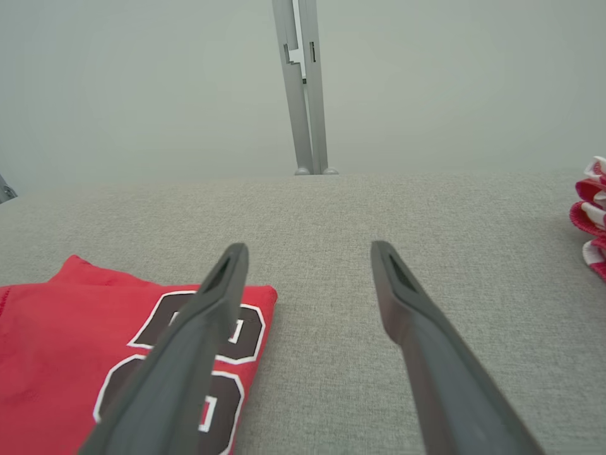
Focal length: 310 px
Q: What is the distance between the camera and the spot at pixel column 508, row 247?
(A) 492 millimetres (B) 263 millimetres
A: (B) 263 millimetres
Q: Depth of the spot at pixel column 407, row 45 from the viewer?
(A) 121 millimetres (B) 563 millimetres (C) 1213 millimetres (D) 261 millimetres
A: (B) 563 millimetres
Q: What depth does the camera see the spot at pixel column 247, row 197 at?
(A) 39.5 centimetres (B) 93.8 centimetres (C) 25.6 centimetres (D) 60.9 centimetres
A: (A) 39.5 centimetres
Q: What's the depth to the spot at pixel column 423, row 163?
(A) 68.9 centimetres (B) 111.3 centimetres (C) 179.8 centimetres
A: (A) 68.9 centimetres
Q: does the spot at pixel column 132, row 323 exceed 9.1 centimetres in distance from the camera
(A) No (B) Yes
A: (B) Yes
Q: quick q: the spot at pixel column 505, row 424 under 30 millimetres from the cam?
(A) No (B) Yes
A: (A) No
